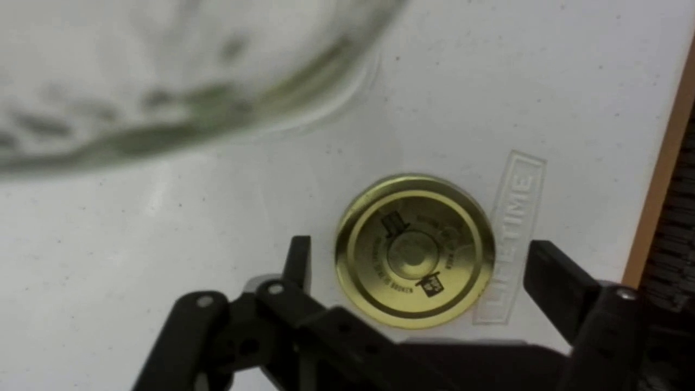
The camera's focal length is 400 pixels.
Q: In this picture, how far from the camera is point 384,81 (millimetres)? No need to be exact.
A: Maybe 161 mm.
Q: Range to point 632,20 (millimetres)? No need to be exact.
A: Looks like 154 mm.
Q: What depth does the camera see point 275,122 at (millimetres)? No need to be exact.
A: Looks like 165 mm.
Q: Looking at this photo, would you say point 197,254 is nearer to the camera than point 514,328?
A: No
Q: what is distance of point 138,139 to the camera
Give it in millimetres. No need to be exact.
A: That's 169 mm.
Q: dist point 632,20 to point 138,139 (millimetres)? No need to be exact.
A: Around 204 mm, point to point.
Q: camera to point 601,139 distance pls
Give it in millimetres. No need to be exact.
A: About 162 mm.
Q: How far is point 197,254 away from point 601,139 (millimetres)? No need to be exact.
A: ~178 mm
